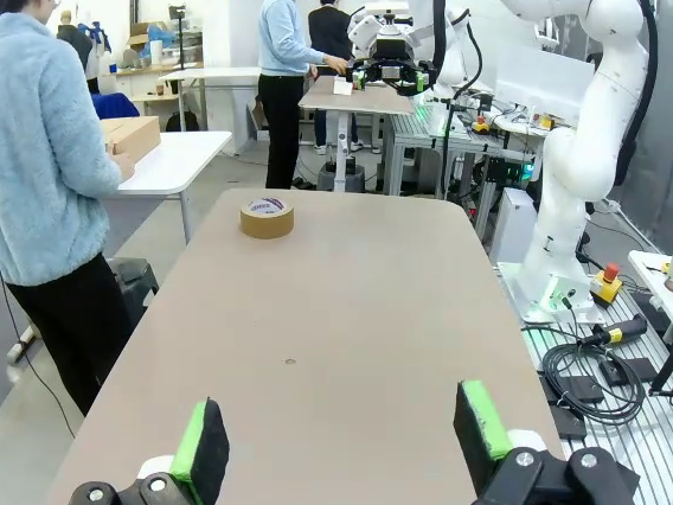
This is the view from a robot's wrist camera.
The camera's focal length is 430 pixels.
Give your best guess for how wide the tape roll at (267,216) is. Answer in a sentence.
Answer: The estimated width of the tape roll at (267,216) is 10.8 cm.
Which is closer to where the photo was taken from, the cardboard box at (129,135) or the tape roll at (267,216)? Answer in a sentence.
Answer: Checking the cardboard box at (129,135) against the tape roll at (267,216), the one with less depth is the tape roll.
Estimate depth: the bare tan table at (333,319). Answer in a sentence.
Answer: The camera is separated from the bare tan table at (333,319) by 64.2 cm.
